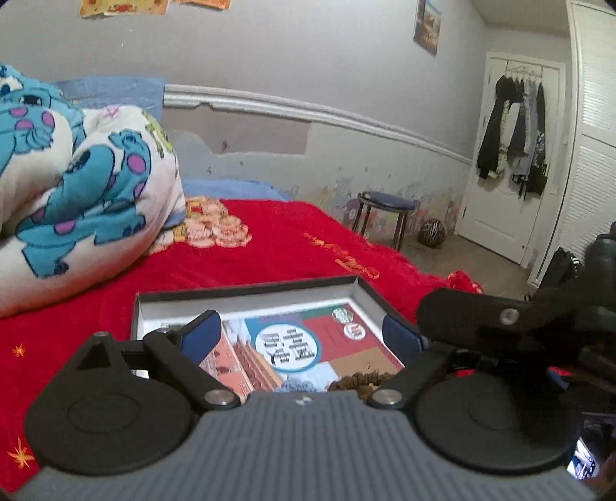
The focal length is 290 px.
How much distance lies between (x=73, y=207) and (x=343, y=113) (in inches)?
56.31

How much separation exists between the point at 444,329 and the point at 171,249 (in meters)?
0.50

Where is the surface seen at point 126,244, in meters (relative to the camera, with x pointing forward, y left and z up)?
(0.364, 0.261, 0.002)

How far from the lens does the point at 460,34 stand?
1708mm

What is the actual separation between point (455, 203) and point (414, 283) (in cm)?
252.1

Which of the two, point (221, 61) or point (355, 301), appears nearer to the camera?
point (355, 301)

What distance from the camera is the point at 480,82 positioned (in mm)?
2131

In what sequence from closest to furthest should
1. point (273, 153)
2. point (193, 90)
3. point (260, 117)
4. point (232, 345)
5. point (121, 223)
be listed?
point (232, 345), point (121, 223), point (193, 90), point (260, 117), point (273, 153)

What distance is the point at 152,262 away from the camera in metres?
0.44

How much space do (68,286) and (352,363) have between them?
0.39 meters

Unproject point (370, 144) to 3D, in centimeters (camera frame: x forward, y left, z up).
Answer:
(164.5, -40.6, 61.5)

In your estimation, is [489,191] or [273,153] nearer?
[273,153]

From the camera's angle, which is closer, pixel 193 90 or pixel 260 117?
pixel 193 90

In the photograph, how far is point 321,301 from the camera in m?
0.41

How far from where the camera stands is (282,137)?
131.0cm

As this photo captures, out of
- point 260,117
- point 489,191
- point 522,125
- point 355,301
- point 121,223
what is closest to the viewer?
point 121,223

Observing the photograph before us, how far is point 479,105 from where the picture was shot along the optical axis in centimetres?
225.4

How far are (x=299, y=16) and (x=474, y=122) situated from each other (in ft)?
6.92

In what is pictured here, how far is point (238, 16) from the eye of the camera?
3.038 ft

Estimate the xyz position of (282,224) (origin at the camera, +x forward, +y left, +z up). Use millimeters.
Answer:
(683, 53, 49)

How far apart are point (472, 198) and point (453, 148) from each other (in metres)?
0.68

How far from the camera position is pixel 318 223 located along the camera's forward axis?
0.74m

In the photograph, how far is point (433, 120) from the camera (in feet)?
6.25
